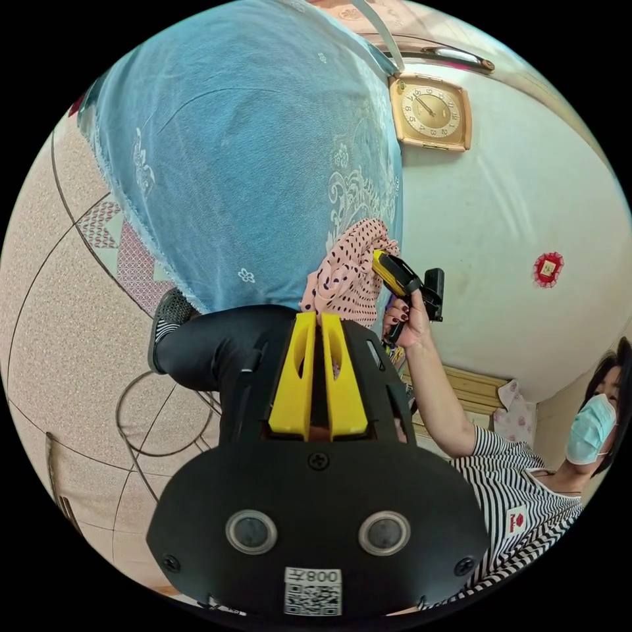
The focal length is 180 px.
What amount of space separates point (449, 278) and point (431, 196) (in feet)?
2.032

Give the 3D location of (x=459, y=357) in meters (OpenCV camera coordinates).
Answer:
(1.602, 0.412, 1.709)

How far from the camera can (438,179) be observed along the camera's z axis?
27.29 inches

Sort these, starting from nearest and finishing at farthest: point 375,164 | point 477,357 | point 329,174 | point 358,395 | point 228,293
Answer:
1. point 358,395
2. point 329,174
3. point 228,293
4. point 375,164
5. point 477,357

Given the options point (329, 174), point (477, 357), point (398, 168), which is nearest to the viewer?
point (329, 174)

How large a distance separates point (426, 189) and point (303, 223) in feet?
3.513

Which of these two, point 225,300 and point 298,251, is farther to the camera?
point 225,300

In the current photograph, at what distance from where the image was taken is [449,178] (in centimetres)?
65.1

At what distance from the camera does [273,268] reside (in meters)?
0.190

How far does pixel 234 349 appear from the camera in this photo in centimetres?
20.4

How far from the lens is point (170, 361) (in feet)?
0.851

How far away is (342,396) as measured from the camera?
0.236ft

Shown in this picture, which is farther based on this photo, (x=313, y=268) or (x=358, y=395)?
(x=313, y=268)

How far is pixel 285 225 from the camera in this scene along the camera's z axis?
0.163m

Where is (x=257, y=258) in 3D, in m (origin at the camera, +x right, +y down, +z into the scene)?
(-0.062, -0.064, 0.177)

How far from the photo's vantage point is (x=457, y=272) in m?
1.064

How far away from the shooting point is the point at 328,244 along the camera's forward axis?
0.240 meters

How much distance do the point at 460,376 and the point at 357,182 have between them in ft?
7.778

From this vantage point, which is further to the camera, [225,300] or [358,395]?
[225,300]

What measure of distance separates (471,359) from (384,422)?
235.0 cm

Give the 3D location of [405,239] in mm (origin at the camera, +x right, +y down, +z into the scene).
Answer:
(586, -543, 1083)

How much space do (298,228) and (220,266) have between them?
0.111 m
